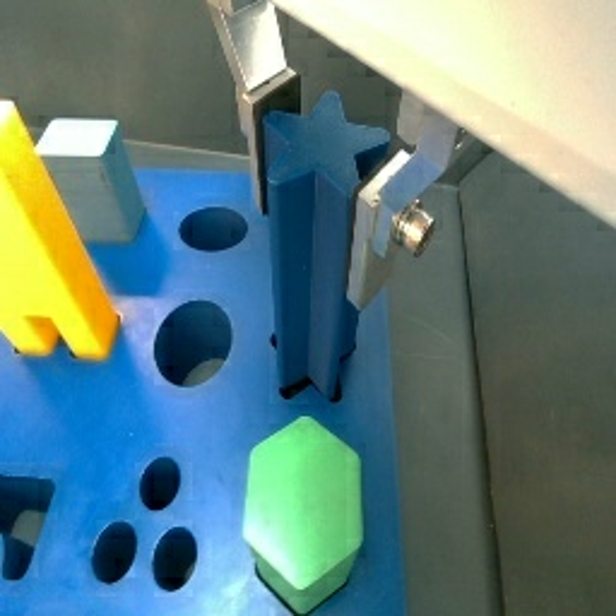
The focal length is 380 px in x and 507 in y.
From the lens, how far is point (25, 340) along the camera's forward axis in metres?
0.198

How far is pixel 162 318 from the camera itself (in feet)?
0.705

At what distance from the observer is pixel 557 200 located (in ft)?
0.797

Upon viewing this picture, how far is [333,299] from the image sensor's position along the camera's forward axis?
0.458 feet

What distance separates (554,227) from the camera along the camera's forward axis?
0.238 metres

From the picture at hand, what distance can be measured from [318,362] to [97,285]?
11.8 cm

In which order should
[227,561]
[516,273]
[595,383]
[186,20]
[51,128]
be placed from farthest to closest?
[186,20] > [516,273] > [51,128] > [595,383] > [227,561]

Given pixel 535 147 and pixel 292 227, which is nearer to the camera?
pixel 535 147

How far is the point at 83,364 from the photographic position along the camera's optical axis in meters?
0.202

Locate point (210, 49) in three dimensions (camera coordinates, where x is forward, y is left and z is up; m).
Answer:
(0.319, 0.077, 0.166)

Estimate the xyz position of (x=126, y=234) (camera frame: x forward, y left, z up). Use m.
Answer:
(0.238, 0.111, 0.035)

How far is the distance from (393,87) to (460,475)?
230 mm

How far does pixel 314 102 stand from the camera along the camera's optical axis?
331 mm

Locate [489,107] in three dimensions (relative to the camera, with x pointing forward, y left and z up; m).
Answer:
(0.065, -0.033, 0.027)

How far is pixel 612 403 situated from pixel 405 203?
15.6cm

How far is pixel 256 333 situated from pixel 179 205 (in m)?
0.099

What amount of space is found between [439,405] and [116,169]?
0.226 metres

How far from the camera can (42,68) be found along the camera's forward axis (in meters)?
0.355

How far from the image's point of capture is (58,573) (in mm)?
155

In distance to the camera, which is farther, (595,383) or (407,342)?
(407,342)

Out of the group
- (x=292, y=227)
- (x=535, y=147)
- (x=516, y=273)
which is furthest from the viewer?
(x=516, y=273)

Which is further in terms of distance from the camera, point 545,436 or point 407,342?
point 407,342

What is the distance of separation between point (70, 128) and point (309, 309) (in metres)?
0.166
